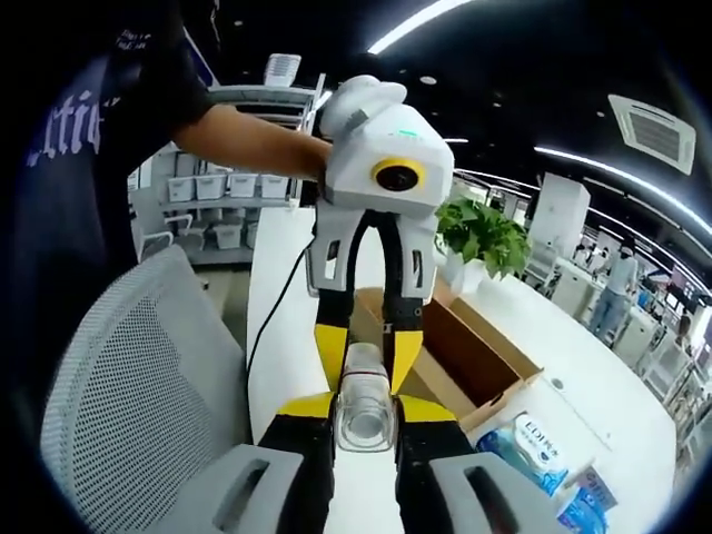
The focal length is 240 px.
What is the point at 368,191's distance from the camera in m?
0.133

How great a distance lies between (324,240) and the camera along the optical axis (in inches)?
5.88

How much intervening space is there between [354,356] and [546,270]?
339.1 centimetres

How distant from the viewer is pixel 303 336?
1.359 feet

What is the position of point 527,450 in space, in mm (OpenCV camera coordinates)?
(196, 200, 184)

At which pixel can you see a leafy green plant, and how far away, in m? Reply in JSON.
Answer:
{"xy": [484, 235], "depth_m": 0.627}

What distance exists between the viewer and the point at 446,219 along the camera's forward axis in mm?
678

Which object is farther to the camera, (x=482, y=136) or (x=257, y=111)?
(x=482, y=136)

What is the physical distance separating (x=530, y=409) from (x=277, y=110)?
3544 millimetres

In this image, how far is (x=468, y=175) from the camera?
17.188 ft

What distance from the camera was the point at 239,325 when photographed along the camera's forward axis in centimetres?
147.1

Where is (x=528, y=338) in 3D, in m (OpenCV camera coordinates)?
(0.462, 0.149, 0.546)

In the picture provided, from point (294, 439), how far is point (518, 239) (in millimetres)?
755

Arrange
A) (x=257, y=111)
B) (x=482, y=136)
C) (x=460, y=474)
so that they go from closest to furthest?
(x=460, y=474), (x=257, y=111), (x=482, y=136)

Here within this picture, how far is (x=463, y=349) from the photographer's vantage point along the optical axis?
0.380m

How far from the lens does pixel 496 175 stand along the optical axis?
476.3cm

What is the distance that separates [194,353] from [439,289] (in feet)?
1.659

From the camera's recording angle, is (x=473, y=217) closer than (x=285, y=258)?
Yes
